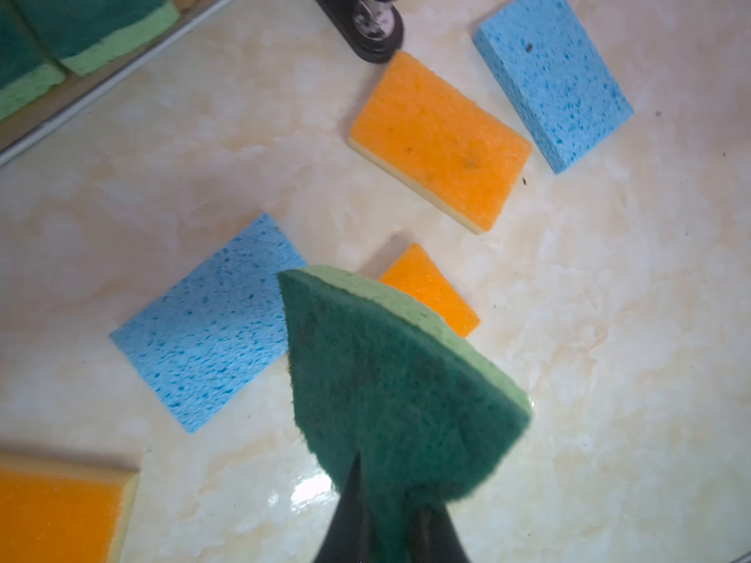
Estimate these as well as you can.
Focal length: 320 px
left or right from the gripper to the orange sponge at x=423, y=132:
right
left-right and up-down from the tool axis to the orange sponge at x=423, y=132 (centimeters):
right: 2.7, up: 7.7
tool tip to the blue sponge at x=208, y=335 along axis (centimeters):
10.3
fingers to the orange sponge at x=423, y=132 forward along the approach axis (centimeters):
17.4
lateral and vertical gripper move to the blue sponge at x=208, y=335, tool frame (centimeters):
left: 11.2, down: 3.0
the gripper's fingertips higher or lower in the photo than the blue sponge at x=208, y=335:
lower
